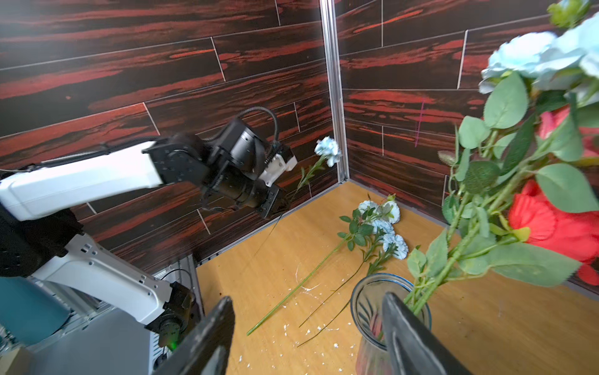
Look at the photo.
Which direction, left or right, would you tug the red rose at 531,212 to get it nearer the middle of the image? left
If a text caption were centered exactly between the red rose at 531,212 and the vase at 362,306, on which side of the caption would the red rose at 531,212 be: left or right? right
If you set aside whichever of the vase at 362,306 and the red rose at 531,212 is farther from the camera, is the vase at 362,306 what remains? no
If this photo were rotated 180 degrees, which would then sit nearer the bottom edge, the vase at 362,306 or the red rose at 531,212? the red rose
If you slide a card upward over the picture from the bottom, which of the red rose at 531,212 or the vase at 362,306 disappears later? the red rose
